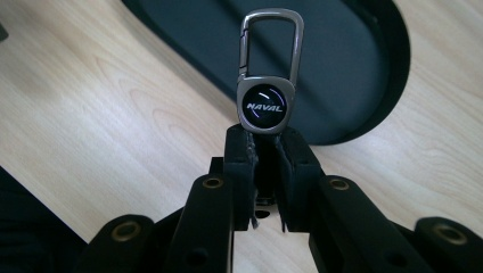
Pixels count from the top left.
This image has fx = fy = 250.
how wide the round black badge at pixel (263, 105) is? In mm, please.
14
